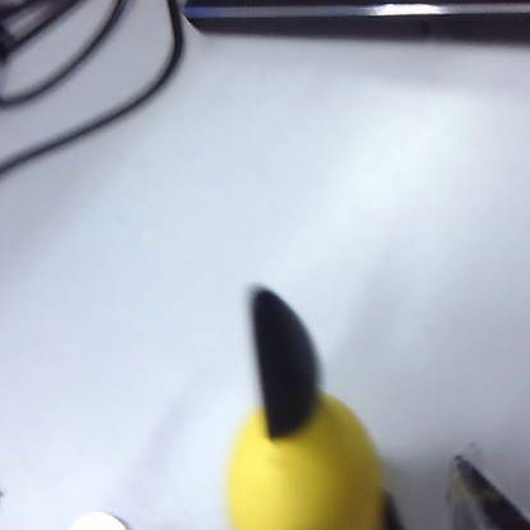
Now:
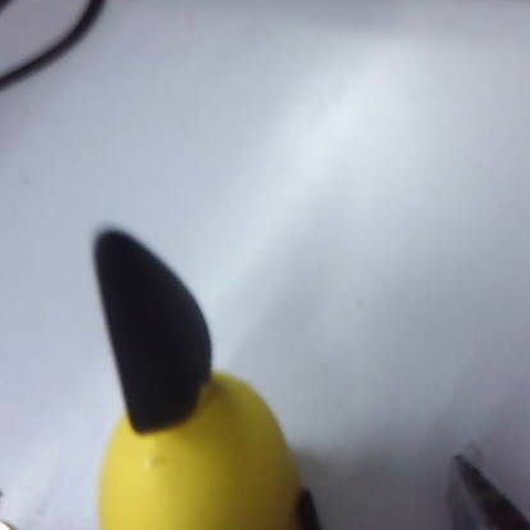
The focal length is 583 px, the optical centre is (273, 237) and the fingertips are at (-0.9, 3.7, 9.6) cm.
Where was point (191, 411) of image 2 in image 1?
[307, 423]
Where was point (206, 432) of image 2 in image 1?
[316, 441]
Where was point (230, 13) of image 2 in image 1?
[300, 68]
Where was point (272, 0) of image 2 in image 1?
[338, 57]
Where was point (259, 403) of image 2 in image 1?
[353, 418]
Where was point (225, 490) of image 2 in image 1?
[334, 488]
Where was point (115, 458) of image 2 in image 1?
[239, 461]
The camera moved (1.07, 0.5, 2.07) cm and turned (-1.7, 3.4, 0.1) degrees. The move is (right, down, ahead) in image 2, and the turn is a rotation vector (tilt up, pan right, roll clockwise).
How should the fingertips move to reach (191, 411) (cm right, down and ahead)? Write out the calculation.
In image 1: (307, 423)
Lens distortion: small
Corrected for the turn = (307, 423) rotated by (1.7, -3.4, -0.1) degrees = (273, 404)
Disparity in x = 273 - 191 = 82 px
Pixels from centre = 273 - 273 = 0 px
Depth = (focal length × move right - pixels from centre × move ahead) / disparity = (583 × 1.07 - 0 × 2.07) / 82 = (623.81 - 0) / 82 = 623.81 / 82 = 7.6 cm
Right of the camera = (x - centre x) × depth / focal length = (191 - 273) × 7.6 / 583 = -1.1 cm
Down from the camera = (y - centre y) × depth / focal length = (411 - 237) × 7.6 / 583 = 2.3 cm
Offset = (right, down, depth) - fingertips = (-1.1, 2.3, 7.6) - (-0.9, 3.7, 9.6) = (-0.2, -1.4, -2.0) cm
Between the fingers? no
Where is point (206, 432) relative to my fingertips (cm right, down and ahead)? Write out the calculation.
In image 1: (316, 441)
Lens distortion: small
Corrected for the turn = (316, 441) rotated by (1.7, -3.4, -0.1) degrees = (281, 421)
Disparity in x = 281 - 206 = 75 px
Pixels from centre = 281 - 273 = 8 px
Depth = (focal length × move right - pixels from centre × move ahead) / disparity = (583 × 1.07 - 8 × 2.07) / 75 = (623.81 - 16.56) / 75 = 607.25 / 75 = 8.1 cm
Right of the camera = (x - centre x) × depth / focal length = (206 - 273) × 8.1 / 583 = -0.9 cm
Down from the camera = (y - centre y) × depth / focal length = (432 - 237) × 8.1 / 583 = 2.7 cm
Offset = (right, down, depth) - fingertips = (-0.9, 2.7, 8.1) - (-0.9, 3.7, 9.6) = (0.0, -1.0, -1.5) cm
Between the fingers? maybe
